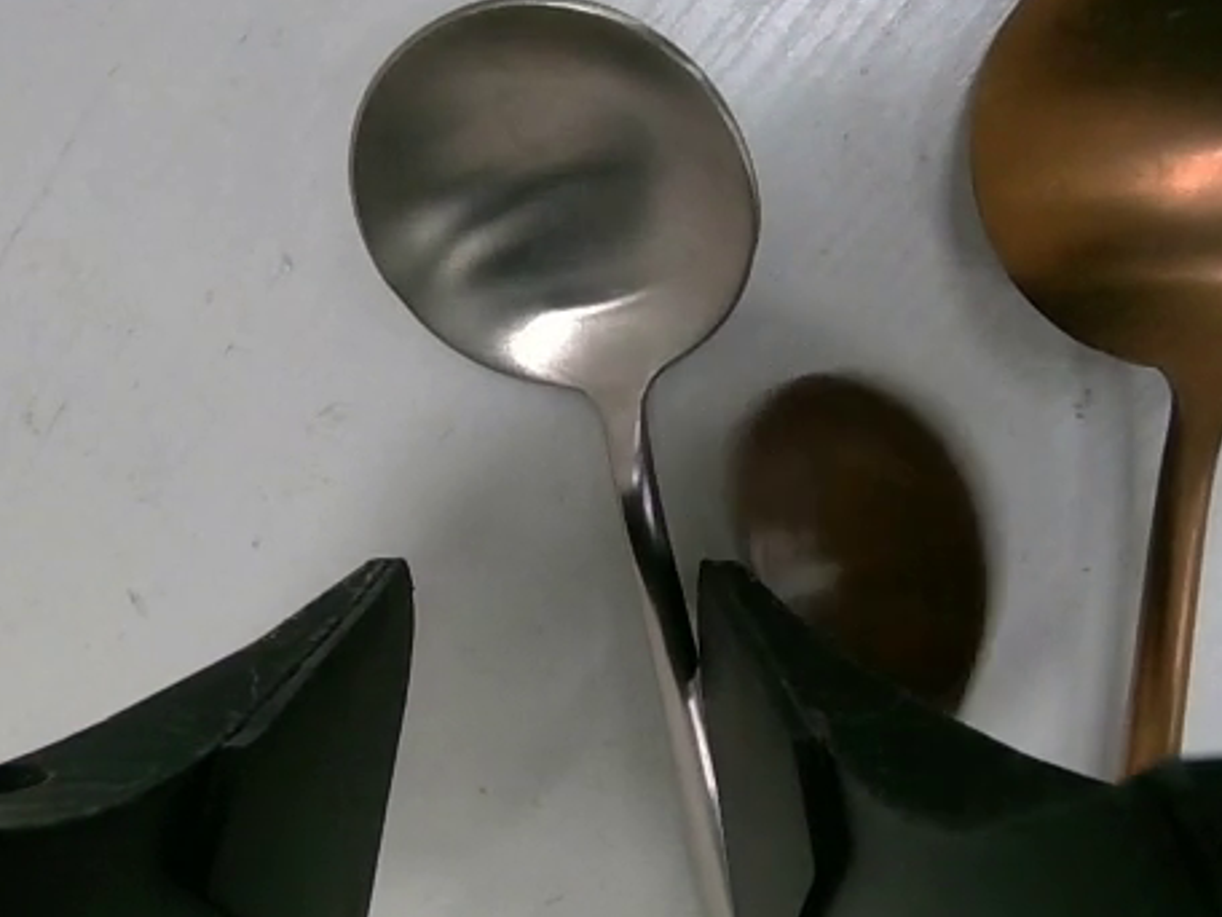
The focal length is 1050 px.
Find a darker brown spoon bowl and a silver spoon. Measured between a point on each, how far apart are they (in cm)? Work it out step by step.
Darker brown spoon bowl: pixel (861, 537), depth ≈ 14.1 cm
Silver spoon: pixel (556, 186), depth ≈ 13.1 cm
Difference in the image plane ≈ 6.0 cm
Depth difference = 14.1 − 13.1 = 1.0 cm
Distance = √(difference in the image plane² + depth difference²) = √(6.0² + 1.0²) = 6.1 cm
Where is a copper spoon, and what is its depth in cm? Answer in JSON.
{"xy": [1209, 108], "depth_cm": 11.1}
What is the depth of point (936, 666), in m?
0.144
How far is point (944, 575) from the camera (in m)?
0.140
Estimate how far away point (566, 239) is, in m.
0.133
